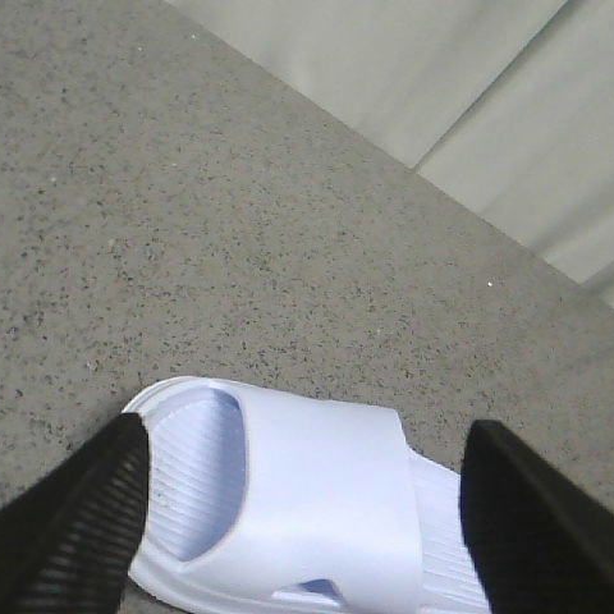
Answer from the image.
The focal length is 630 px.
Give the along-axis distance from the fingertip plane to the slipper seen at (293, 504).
0.098 metres

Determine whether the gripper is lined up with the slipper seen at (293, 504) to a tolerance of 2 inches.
no

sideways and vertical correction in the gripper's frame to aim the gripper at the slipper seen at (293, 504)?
left: 0.006 metres and down: 0.092 metres

